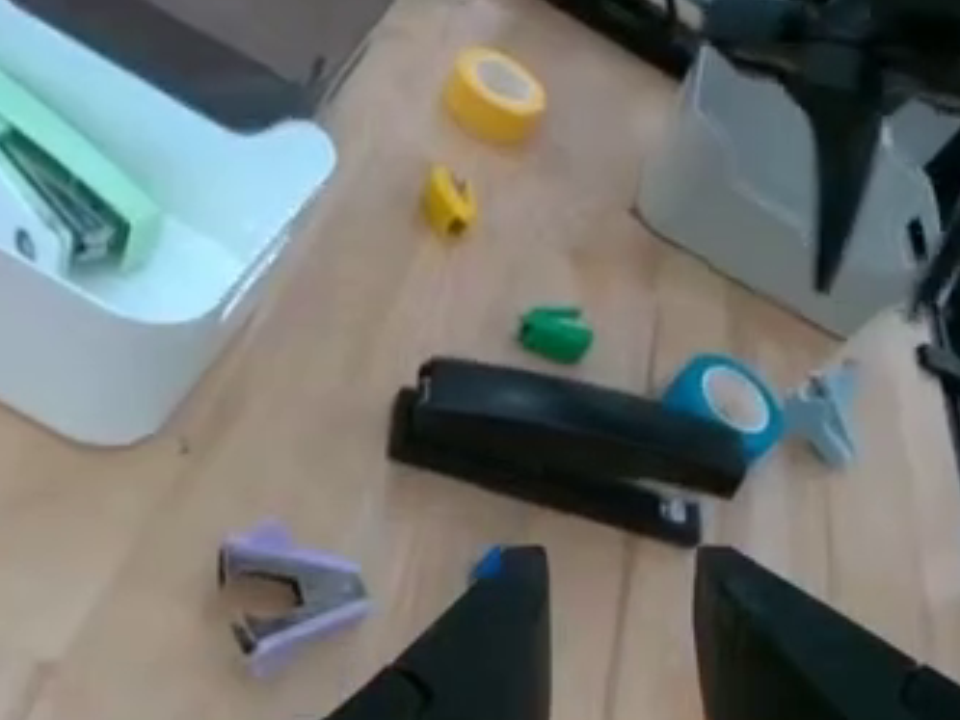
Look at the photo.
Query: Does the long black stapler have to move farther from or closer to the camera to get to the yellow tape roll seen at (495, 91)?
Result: Farther
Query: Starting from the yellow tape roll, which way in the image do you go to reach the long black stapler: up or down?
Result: Down
